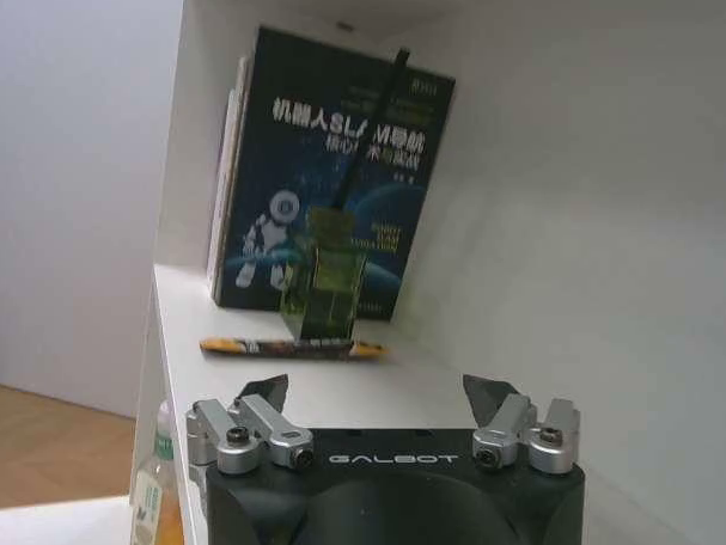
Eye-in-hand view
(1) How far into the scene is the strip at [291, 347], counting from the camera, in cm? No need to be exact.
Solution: approximately 37 cm
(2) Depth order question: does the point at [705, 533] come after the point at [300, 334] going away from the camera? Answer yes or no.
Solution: no
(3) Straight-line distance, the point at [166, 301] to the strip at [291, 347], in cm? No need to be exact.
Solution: approximately 15 cm
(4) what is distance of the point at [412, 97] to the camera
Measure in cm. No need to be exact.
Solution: approximately 45 cm
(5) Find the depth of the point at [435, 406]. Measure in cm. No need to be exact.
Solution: approximately 34 cm
